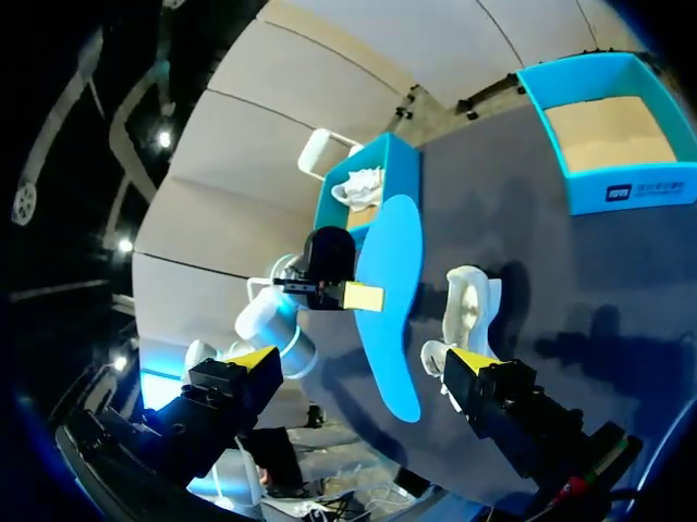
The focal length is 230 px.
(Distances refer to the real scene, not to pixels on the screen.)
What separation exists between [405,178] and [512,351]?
50.8 cm

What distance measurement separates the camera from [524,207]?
15.15 inches

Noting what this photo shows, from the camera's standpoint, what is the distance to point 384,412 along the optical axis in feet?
1.832

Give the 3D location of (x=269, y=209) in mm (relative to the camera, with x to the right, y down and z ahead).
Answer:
(-831, -514, 1861)

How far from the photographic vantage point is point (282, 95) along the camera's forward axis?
149.7 cm

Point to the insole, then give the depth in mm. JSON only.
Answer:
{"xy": [389, 295], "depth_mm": 206}

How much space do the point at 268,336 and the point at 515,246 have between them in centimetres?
51.1

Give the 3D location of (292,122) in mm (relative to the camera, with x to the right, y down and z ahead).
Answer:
(-642, -1308, 1694)

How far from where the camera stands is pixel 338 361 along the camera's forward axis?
783mm

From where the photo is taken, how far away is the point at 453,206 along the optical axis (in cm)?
53.7

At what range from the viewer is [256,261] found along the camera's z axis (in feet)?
5.362

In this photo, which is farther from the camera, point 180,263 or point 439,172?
point 180,263

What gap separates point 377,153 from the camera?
0.677 m

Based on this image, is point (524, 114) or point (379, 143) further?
point (379, 143)

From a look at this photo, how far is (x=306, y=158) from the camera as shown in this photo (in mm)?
1799

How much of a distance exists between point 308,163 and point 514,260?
6.133 ft

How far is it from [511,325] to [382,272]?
0.326 m

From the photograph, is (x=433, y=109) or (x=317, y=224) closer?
(x=317, y=224)
